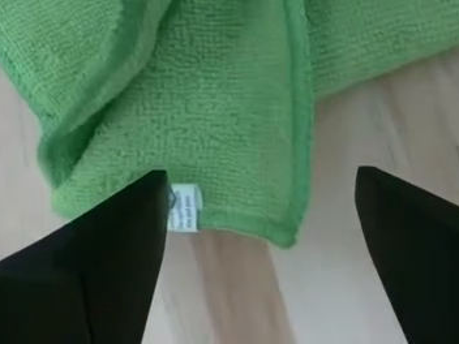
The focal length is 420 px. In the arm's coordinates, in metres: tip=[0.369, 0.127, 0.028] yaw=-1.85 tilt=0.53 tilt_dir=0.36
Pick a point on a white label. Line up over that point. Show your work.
White label: at (184, 206)
Spot straight below the gripper: (271, 182)
Offset right in the picture ≈ -0.025 m
Offset up in the picture ≈ -0.007 m
Picture right, in the arm's axes = (cos(yaw), sin(yaw)) = (cos(-1.85), sin(-1.85)) = (-0.276, -0.961)
Picture up, in the arm's axes = (-sin(yaw), cos(yaw)) = (0.961, -0.276)
Move = offset right × picture right + offset up × picture up = -0.025 × (-0.276, -0.961) + (-0.007) × (0.961, -0.276) = (0.000, 0.026) m
Target = tip + move = (0.369, 0.127) + (0.000, 0.026) = (0.369, 0.153) m
Length of the move = √(0.000² + 0.026²) = 0.026 m
Lined up already (within 0.02 m)? 0.026 ≥ 0.02, so no
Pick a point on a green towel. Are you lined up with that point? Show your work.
Green towel: at (189, 18)
Spot straight below the gripper: (271, 182)
Offset right in the picture ≈ -0.025 m
Offset up in the picture ≈ 0.050 m
Picture right, in the arm's axes = (cos(yaw), sin(yaw)) = (cos(-1.85), sin(-1.85)) = (-0.276, -0.961)
Picture up, in the arm's axes = (-sin(yaw), cos(yaw)) = (0.961, -0.276)
Move = offset right × picture right + offset up × picture up = -0.025 × (-0.276, -0.961) + 0.050 × (0.961, -0.276) = (0.055, 0.010) m
Target = tip + move = (0.369, 0.127) + (0.055, 0.010) = (0.424, 0.137) m
Length of the move = √(0.055² + 0.010²) = 0.056 m
Lined up (within 0.02 m)? 0.056 ≥ 0.02, so no
